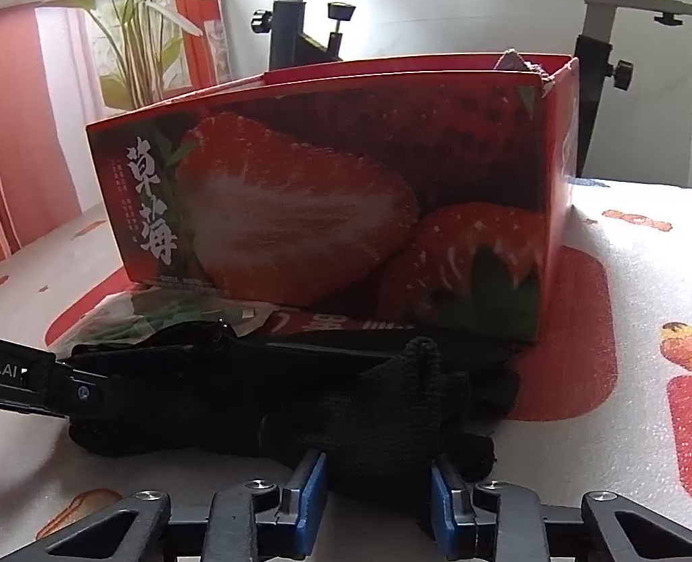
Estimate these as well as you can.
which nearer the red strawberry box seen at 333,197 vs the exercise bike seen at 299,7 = red strawberry box
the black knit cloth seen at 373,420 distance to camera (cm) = 14.8
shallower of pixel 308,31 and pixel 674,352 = pixel 674,352
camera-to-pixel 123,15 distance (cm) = 64.6
